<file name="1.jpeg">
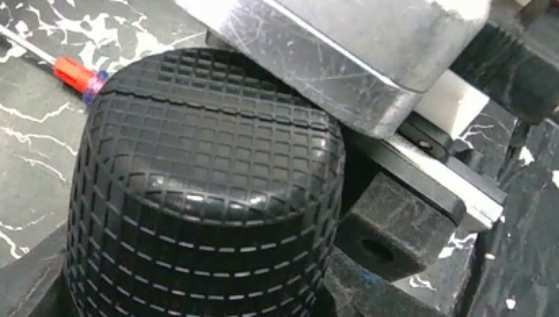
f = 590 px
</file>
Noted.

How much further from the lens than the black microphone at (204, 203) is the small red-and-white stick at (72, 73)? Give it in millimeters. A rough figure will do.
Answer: 268
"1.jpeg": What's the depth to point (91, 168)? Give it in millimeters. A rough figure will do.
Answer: 85
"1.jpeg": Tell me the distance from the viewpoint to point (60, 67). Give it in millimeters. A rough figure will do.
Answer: 346
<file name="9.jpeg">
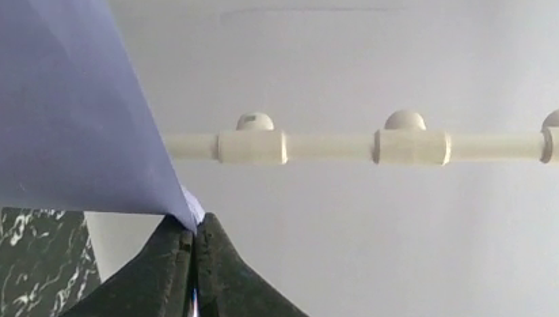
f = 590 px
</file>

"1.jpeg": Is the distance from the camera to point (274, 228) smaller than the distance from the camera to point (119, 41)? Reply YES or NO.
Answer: YES
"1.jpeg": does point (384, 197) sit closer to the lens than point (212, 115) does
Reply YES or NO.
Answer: NO
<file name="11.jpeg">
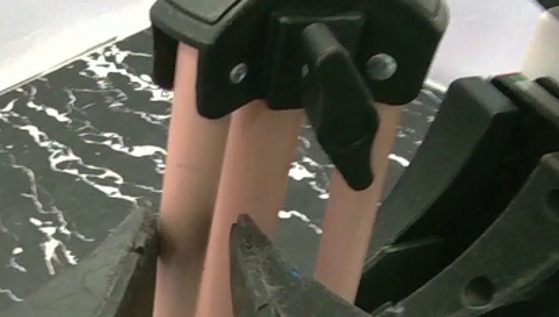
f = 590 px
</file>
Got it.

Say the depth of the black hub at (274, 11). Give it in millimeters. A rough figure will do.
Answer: 114
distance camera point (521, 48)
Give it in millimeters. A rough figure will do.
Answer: 692
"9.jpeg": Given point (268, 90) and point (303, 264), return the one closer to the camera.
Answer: point (268, 90)
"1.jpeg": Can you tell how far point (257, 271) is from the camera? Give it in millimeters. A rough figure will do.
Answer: 82
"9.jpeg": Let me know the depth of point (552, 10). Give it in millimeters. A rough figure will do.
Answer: 748
